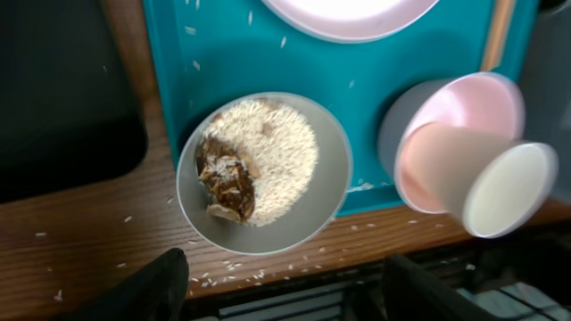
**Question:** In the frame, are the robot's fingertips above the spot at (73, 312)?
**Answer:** Yes.

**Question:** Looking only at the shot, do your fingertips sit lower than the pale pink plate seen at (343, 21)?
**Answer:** Yes.

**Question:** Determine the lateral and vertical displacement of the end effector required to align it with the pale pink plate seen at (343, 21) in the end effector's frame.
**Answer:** Right 4.2 cm; up 7.1 cm.

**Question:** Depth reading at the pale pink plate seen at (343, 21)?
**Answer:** Approximately 20.9 cm.

